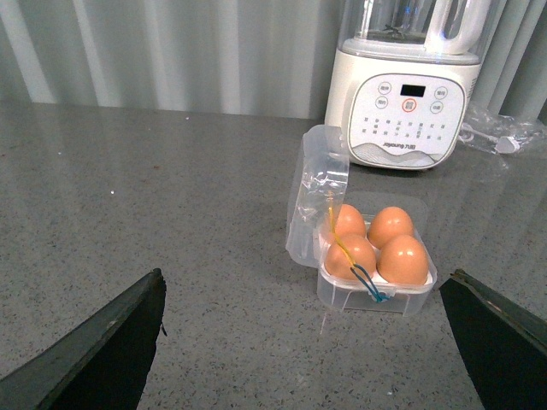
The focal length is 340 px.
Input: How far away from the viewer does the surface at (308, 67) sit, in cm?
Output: It's roughly 70.2 centimetres from the lens.
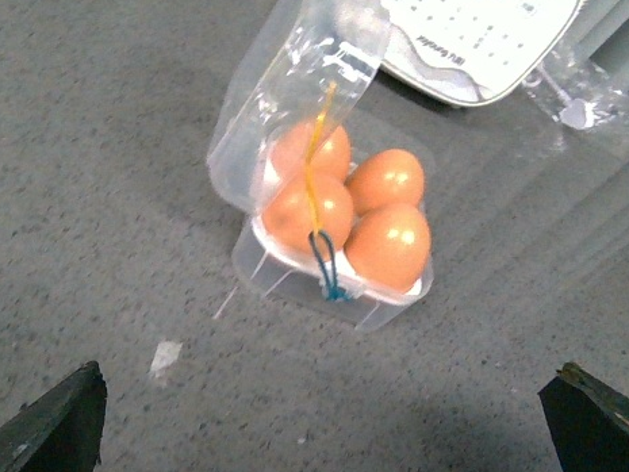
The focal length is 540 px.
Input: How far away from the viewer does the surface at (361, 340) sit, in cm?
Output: It's roughly 28.6 centimetres from the lens.
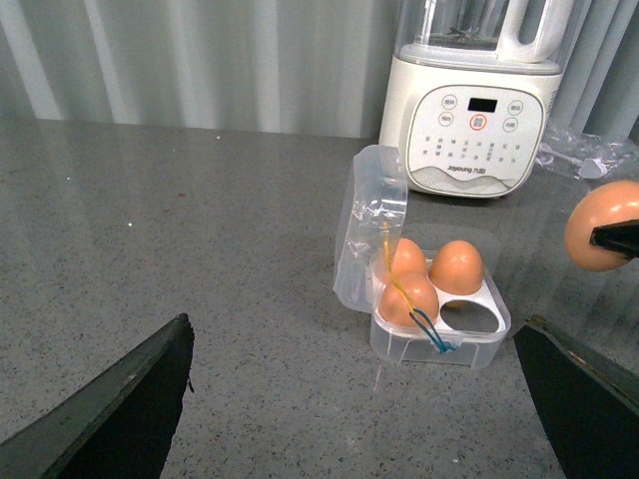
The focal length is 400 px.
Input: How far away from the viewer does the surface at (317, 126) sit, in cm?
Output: It's roughly 75.1 centimetres from the lens.
